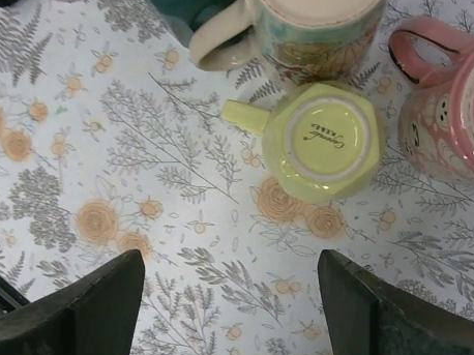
Operator: After swapping the positions of the lime-green mug at (324, 134) and the handle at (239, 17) in an editor, which side of the handle is the lime-green mug at (324, 134) on, right or left?
Robot: left
Operator: To set a cup at the far right of the pair in the image, next to which object should it go, the handle or the lime-green mug at (324, 134)?
Robot: the lime-green mug
Operator: Does the right half of the photo contain more or less of the cream mug at (315, 7) than the left half?
Robot: more
Operator: If the gripper moves right in the camera's view, relative to the cream mug at (315, 7) is it heading away from it or toward it?
Robot: toward it
